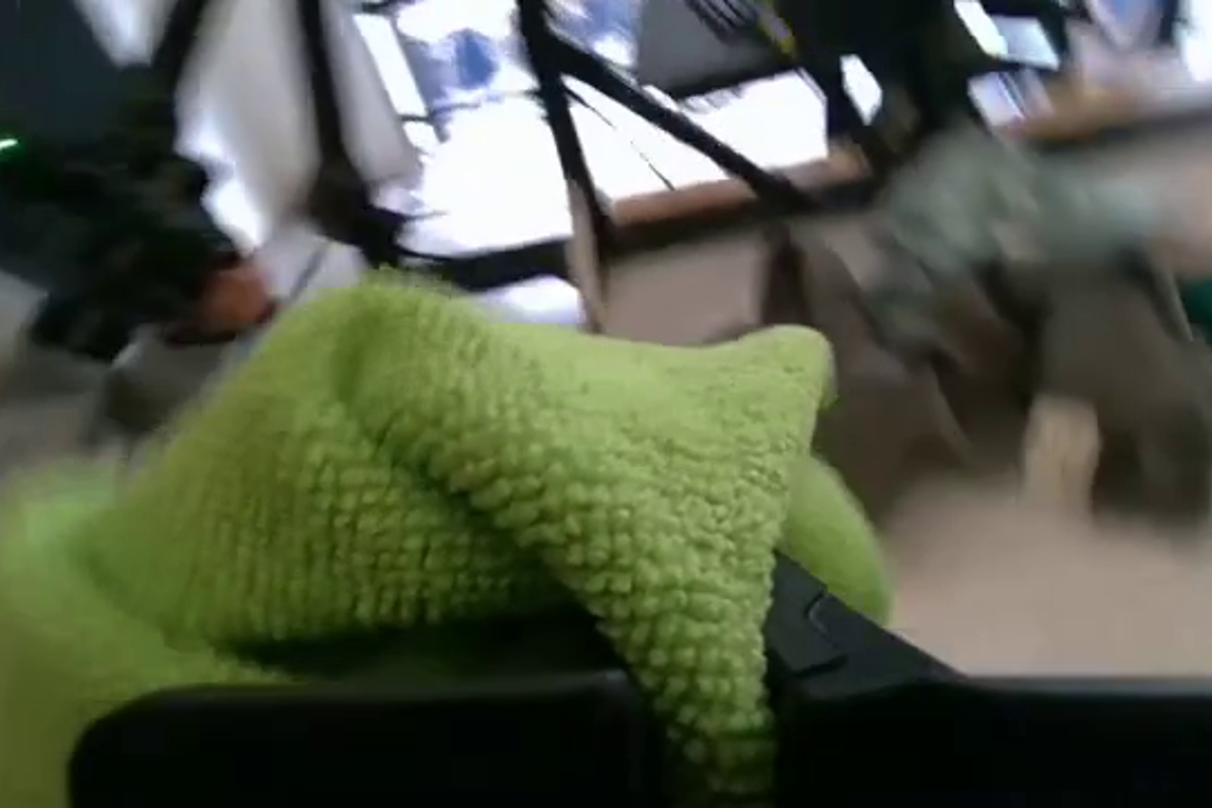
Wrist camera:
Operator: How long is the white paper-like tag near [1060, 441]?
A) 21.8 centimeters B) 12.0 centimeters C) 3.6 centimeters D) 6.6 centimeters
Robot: D)
